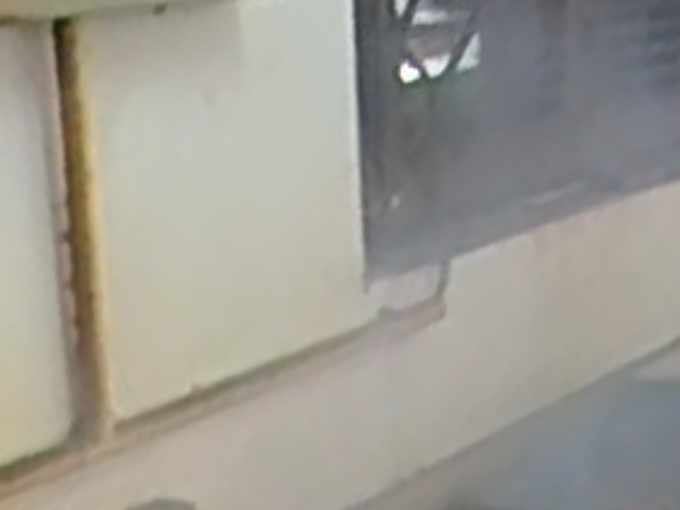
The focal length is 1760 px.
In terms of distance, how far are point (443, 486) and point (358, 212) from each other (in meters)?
0.279

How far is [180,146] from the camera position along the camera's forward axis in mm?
1415

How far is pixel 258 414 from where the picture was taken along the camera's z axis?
152.5 cm

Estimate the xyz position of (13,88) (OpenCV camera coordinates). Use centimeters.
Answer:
(-22.8, -11.6, 124.0)

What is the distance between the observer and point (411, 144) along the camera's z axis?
1.746 m

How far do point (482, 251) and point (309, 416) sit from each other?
1.167ft

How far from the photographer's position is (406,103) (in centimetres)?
174.8

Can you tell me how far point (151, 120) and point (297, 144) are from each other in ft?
0.721

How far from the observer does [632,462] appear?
5.924 ft

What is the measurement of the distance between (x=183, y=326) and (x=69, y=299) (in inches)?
5.12

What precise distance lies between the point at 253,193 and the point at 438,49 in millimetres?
410

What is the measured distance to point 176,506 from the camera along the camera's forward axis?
142.3cm

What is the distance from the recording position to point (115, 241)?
1.354 metres

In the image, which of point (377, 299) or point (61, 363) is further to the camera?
point (377, 299)

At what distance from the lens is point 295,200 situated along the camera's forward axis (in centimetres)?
157.6

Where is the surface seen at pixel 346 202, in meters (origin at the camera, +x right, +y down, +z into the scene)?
(0.006, -0.049, 1.648)

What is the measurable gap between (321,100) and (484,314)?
394 millimetres

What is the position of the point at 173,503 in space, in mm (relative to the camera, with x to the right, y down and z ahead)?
(-134, 200, 1422)

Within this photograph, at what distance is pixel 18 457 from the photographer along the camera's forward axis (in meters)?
1.295
